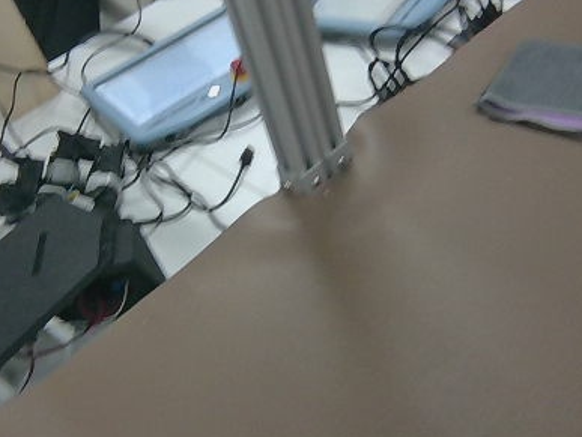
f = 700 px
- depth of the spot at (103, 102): 98cm
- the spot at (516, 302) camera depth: 50cm
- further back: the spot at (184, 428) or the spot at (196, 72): the spot at (196, 72)
